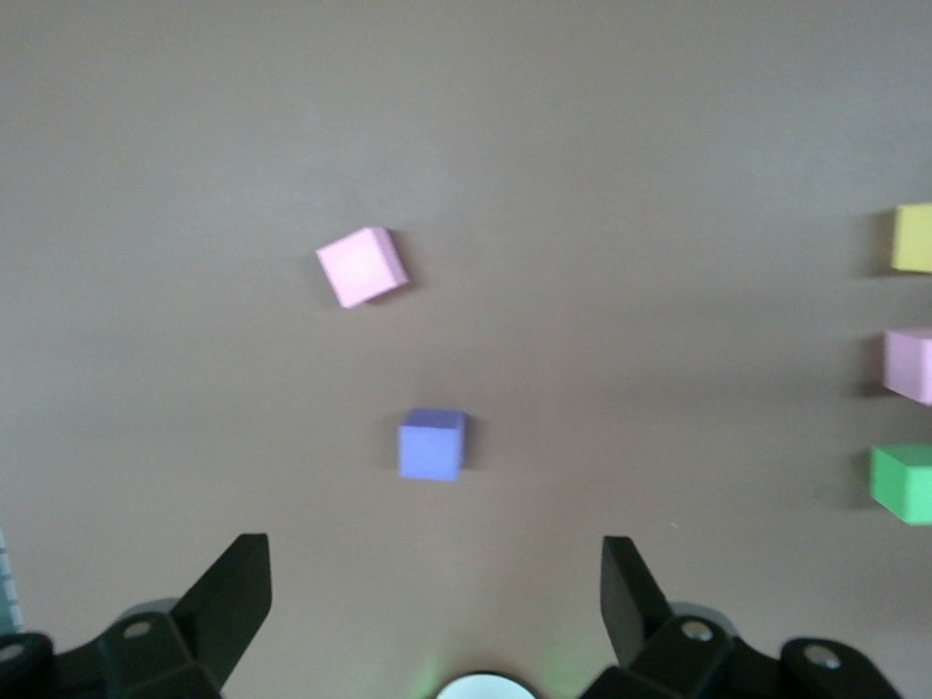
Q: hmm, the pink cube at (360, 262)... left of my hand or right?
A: Left
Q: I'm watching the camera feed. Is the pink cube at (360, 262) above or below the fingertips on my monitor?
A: Above
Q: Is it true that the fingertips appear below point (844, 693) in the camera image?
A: No
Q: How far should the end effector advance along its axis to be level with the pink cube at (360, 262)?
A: About 16.4 in
